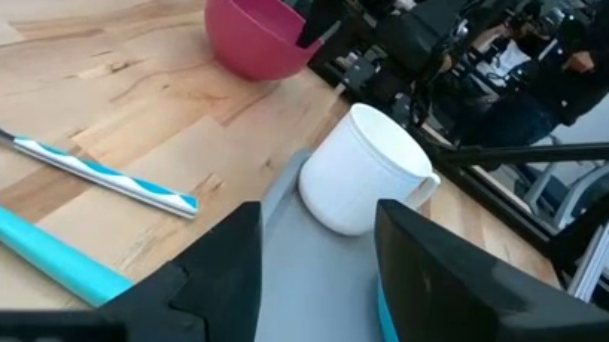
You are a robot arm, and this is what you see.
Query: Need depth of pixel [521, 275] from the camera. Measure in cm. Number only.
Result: 7.3
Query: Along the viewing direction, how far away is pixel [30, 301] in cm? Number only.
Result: 22.2
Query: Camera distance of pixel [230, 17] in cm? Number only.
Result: 48.7
